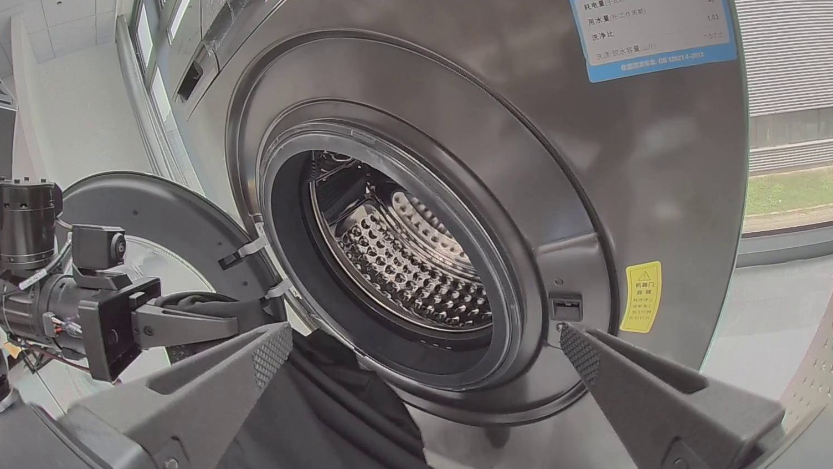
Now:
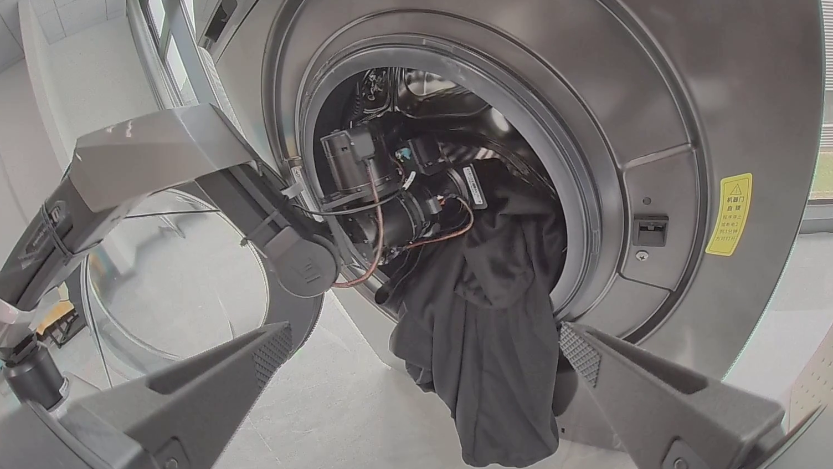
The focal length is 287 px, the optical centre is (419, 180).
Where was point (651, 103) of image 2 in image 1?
[556, 196]
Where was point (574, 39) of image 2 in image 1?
[478, 139]
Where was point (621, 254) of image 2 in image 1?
[543, 326]
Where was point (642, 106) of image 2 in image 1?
[546, 200]
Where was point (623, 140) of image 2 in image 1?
[533, 228]
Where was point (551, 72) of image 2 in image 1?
[462, 166]
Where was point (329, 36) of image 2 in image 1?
[279, 115]
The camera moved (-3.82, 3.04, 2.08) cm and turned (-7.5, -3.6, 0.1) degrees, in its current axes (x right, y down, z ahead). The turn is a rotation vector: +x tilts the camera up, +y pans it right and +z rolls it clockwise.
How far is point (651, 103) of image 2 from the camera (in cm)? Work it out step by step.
Match in image 1: (556, 196)
Lens distortion: too large to triangulate
Estimated depth ≈ 12.1 cm
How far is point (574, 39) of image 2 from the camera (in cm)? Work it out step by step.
Match in image 1: (478, 139)
Lens distortion: too large to triangulate
Estimated depth ≈ 13.0 cm
